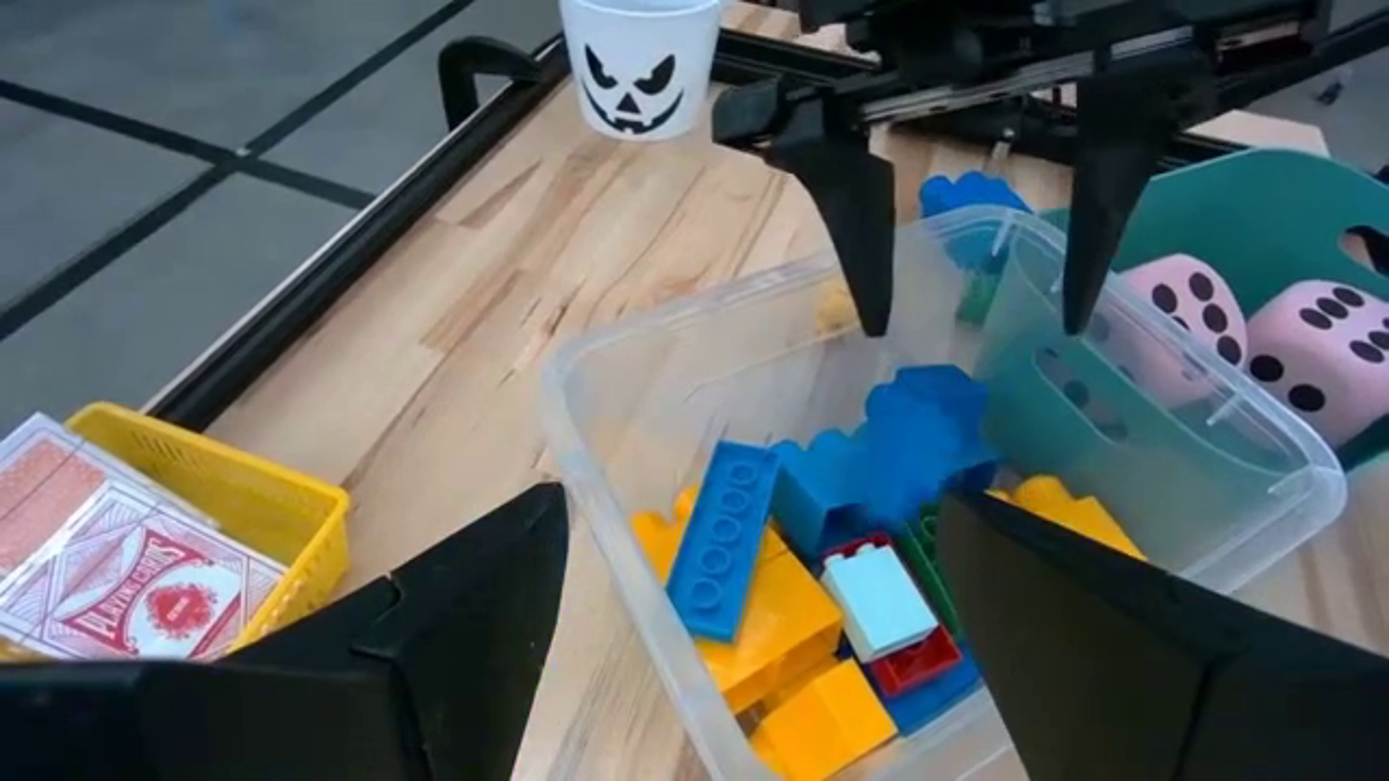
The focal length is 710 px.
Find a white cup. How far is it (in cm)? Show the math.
Location: (639, 42)
Edge pixels: (574, 70), (710, 70)
Size in the image = 710 - 574 = 136 px
Actual size: about 11.5 cm
Distance from the camera = focal length * actual size / size in the image = 710 * 11.5 / 136 = 60.0 cm
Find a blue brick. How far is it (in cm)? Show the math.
Location: (717, 560)
Edge pixels: (687, 531), (759, 550)
Size in the image = sqrt((759 - 687)^2 + (550 - 531)^2) = 74 px
Actual size: about 3.2 cm
Distance from the camera = focal length * actual size / size in the image = 710 * 3.2 / 74 = 30.7 cm
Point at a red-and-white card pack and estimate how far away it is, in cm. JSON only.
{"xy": [137, 586], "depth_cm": 28.7}
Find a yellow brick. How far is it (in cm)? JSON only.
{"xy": [832, 723], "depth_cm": 27.0}
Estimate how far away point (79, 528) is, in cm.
28.8
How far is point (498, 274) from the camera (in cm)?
50.5
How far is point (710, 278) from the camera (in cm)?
51.5
